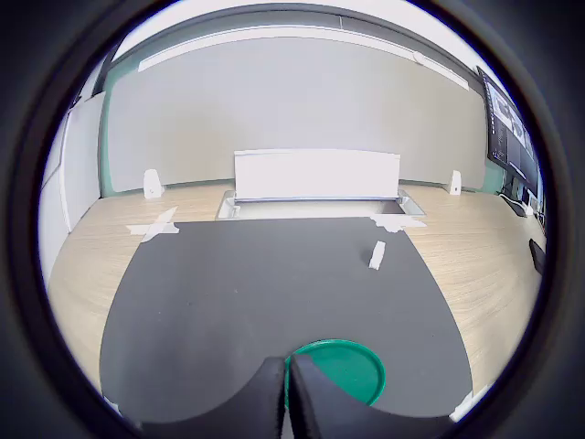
[request] Which of these two is further from the camera: the spot at [174, 309], the point at [377, 254]? Reply in plain English.
[reply] Comparing the spot at [174, 309] with the point at [377, 254], the object at greater depth is the point at [377, 254].
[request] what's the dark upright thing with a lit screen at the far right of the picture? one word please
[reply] monitor
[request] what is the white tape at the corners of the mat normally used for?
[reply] tape is normally used to stick things down or hold them in place.
[request] Is the spot at [191, 197] further back in the scene than the green lid at [340, 369]?
[reply] yes
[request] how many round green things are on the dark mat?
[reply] there's one round green thing on the mat.
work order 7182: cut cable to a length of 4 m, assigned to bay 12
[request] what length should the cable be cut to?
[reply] 4 m
